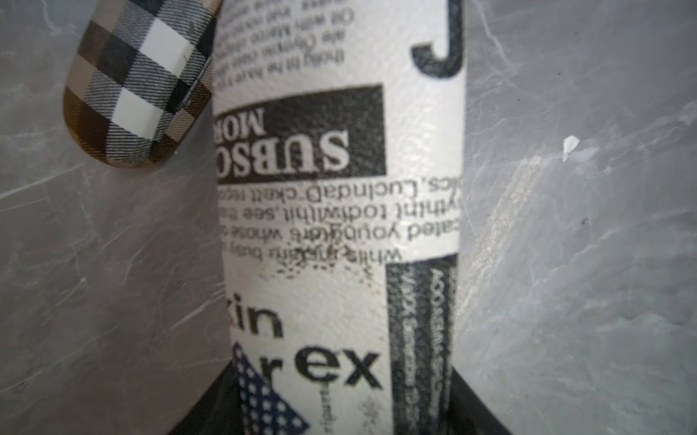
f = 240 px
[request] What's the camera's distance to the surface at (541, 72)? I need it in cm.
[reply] The camera is 13.3 centimeters from the surface at (541, 72).
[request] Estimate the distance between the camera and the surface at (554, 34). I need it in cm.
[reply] The surface at (554, 34) sits about 13.2 centimeters away.
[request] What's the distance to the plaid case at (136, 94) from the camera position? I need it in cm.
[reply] 11.3 centimeters.
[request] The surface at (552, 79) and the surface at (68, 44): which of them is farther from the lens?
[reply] The surface at (68, 44) is the farther one.
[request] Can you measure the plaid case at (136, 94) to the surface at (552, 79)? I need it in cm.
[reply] Around 21.1 centimeters.
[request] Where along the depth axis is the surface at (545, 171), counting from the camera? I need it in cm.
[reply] I'd say 13.3 centimeters.
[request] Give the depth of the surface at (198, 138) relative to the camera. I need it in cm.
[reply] Roughly 15.0 centimeters from the viewpoint.
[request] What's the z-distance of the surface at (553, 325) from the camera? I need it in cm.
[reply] Roughly 13.4 centimeters from the viewpoint.
